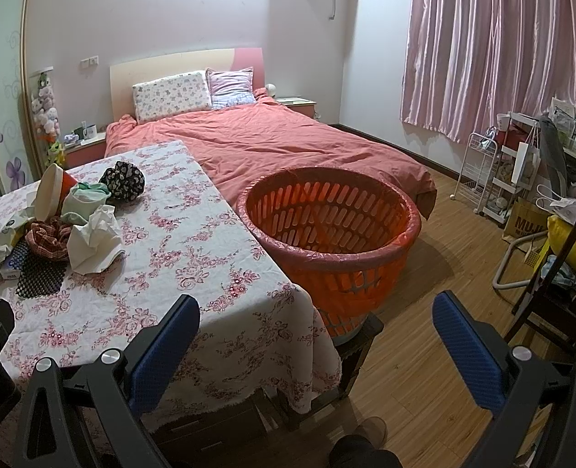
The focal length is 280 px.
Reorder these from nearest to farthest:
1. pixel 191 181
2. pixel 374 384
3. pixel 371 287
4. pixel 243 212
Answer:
1. pixel 371 287
2. pixel 243 212
3. pixel 191 181
4. pixel 374 384

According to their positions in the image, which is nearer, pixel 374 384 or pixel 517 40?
pixel 374 384

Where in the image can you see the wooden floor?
[446, 247]

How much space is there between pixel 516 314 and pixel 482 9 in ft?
7.407

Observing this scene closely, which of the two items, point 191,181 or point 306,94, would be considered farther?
point 306,94

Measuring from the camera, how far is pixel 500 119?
1312 millimetres

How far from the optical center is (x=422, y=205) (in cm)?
132.8

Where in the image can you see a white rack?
(487, 173)

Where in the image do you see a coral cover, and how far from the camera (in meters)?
[273,142], 1.446 meters

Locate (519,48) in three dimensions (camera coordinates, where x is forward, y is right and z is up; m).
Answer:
(1.190, 1.669, 1.353)

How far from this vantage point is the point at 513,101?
141.4 cm

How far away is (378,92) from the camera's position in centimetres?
265.5

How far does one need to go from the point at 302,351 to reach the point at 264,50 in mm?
2872

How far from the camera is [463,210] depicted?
69.11 inches

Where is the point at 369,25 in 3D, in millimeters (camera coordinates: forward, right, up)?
(2385, 843, 2280)

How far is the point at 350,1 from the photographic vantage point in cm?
241.3

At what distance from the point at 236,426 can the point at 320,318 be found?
50.6 cm

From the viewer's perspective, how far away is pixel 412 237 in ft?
1.108

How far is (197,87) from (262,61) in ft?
2.391

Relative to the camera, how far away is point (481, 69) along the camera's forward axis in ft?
5.153
